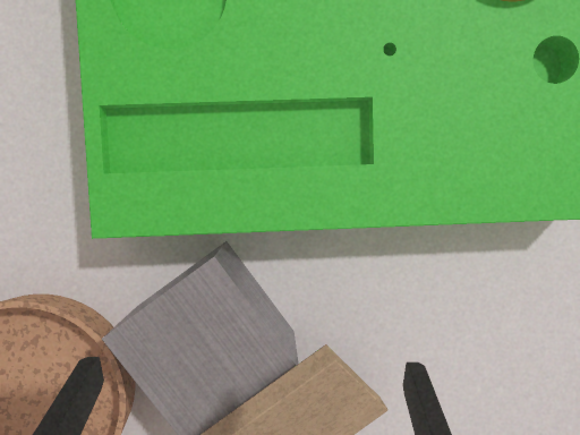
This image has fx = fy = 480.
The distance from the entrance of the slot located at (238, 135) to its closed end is 0.3 in.
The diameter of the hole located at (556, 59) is 0.7 in.
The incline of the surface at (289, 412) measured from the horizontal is 43°.
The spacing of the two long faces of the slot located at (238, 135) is 1.0 in.
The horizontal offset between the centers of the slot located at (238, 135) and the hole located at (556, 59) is 5.0 in.
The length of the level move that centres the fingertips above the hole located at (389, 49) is 4.0 in.
